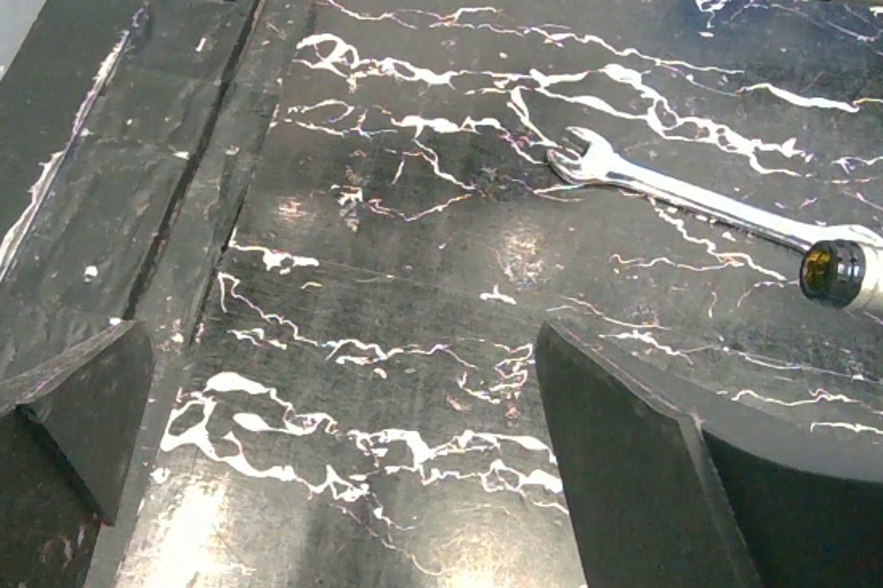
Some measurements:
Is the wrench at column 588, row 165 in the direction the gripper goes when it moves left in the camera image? no
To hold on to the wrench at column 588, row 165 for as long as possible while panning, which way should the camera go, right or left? right
